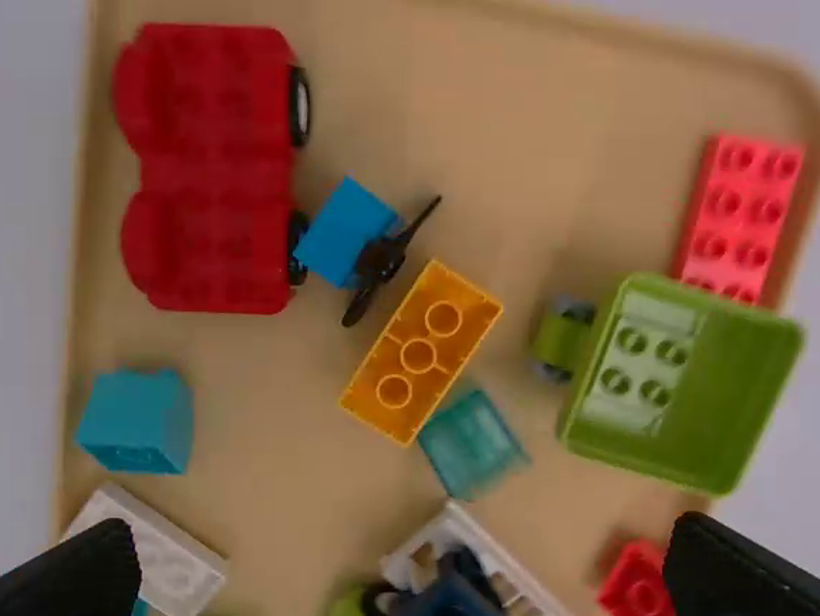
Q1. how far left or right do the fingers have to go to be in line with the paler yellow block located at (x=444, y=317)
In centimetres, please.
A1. right by 1.5 centimetres

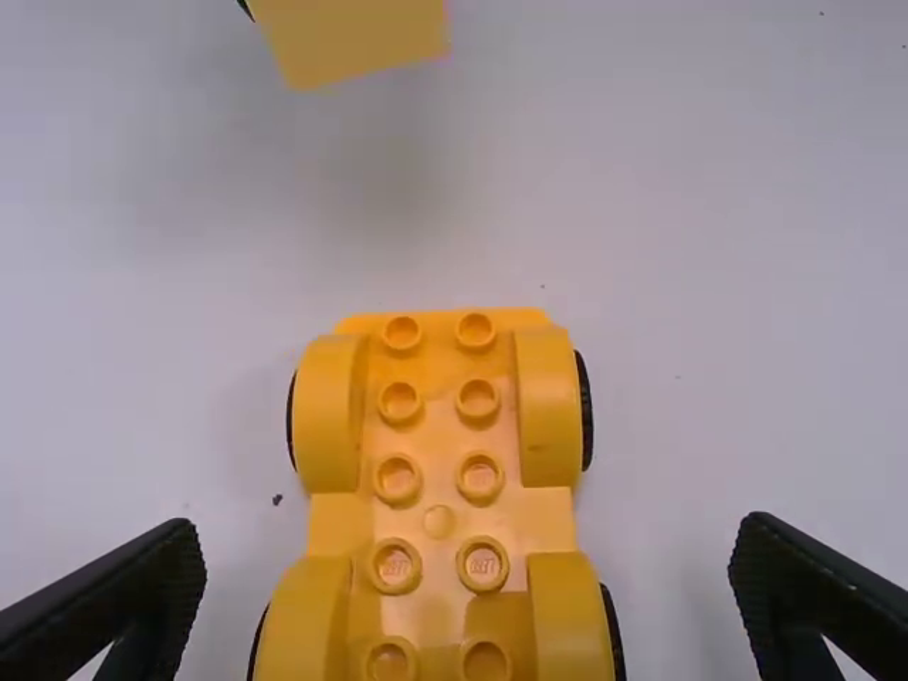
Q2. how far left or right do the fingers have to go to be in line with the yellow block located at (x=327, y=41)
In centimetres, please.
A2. left by 2.6 centimetres

